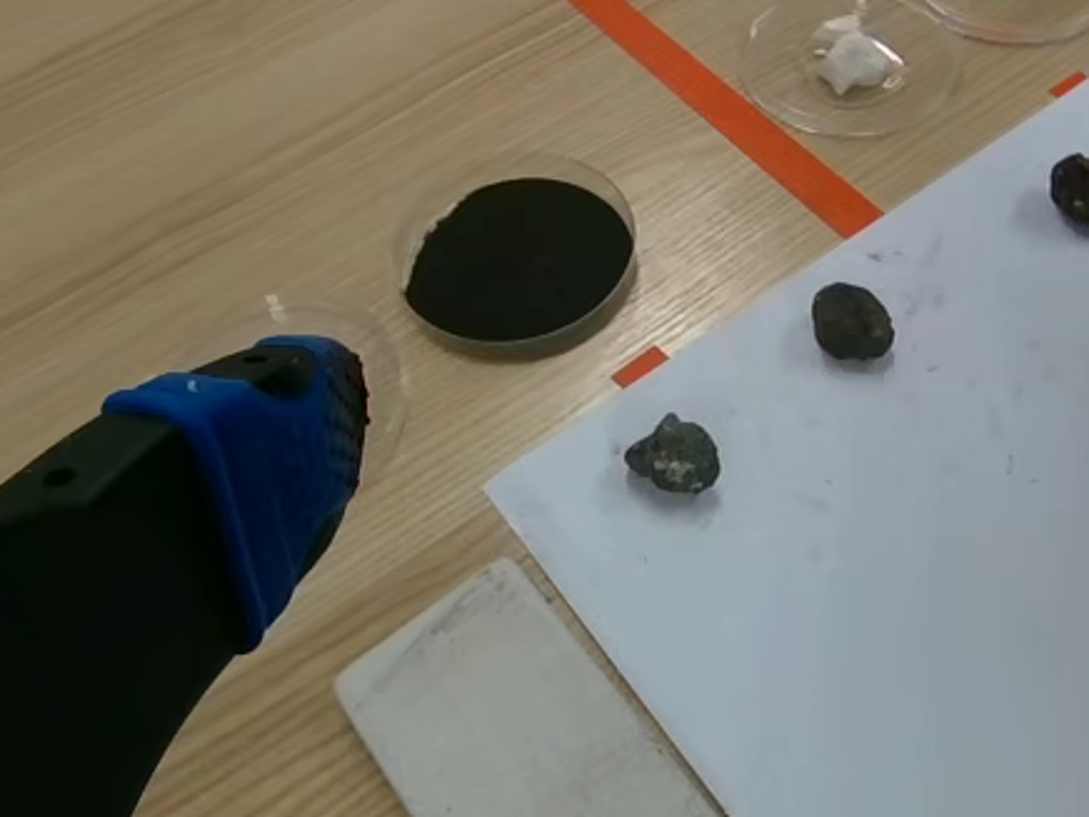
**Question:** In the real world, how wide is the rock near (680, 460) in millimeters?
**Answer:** Something like 24 millimeters.

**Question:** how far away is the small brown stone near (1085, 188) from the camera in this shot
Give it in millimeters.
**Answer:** About 347 millimeters.

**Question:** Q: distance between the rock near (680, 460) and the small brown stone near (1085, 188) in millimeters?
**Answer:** Approximately 179 millimeters.

